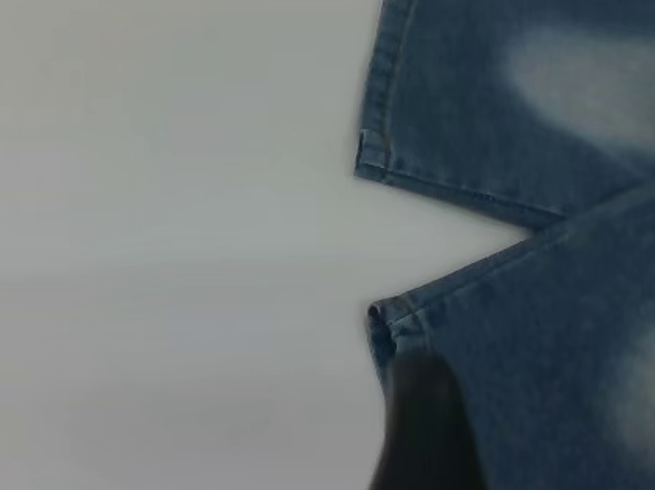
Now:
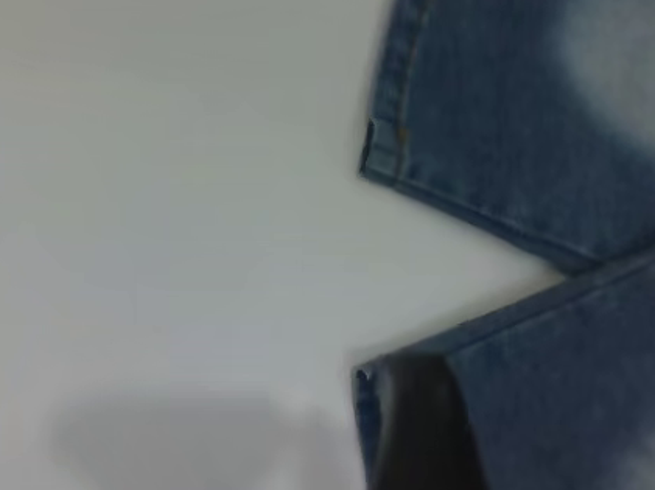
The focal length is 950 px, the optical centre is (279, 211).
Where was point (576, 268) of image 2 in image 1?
[548, 222]
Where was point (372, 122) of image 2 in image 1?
[362, 132]
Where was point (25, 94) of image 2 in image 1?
[78, 137]
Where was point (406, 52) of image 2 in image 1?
[384, 89]
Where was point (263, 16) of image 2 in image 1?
[267, 76]
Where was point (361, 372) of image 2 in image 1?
[372, 308]
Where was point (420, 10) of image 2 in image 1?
[393, 63]
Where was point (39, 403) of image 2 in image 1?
[88, 354]
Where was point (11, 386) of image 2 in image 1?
[64, 342]
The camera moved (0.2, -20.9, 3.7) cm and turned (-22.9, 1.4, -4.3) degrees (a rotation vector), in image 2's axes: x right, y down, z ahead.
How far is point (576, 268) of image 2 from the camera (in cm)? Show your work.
Match in image 1: (548, 222)
Lens distortion: small
With the camera's turn undone = (548, 222) rotated by (22.9, -1.4, 4.3) degrees = (555, -154)
Shift in y = -154 − 268 = -422 px
Pixels from centre = -154 − 211 = -365 px
Depth = (focal length × move down − pixels from centre × move ahead) ÷ shift = (950 × (-20.9) − (-365) × 3.7) ÷ (-422) = (-19855 − (-1350.5)) ÷ (-422) = -18504.5 ÷ (-422) = 43.8 cm
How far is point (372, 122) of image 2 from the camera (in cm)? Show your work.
Match in image 1: (362, 132)
Lens distortion: small
With the camera's turn undone = (362, 132) rotated by (22.9, -1.4, 4.3) degrees = (369, -279)
Shift in y = -279 − 122 = -401 px
Pixels from centre = -279 − 211 = -490 px
Depth = (focal length × move down − pixels from centre × move ahead) ÷ shift = (950 × (-20.9) − (-490) × 3.7) ÷ (-401) = (-19855 − (-1813)) ÷ (-401) = -18042 ÷ (-401) = 45.0 cm
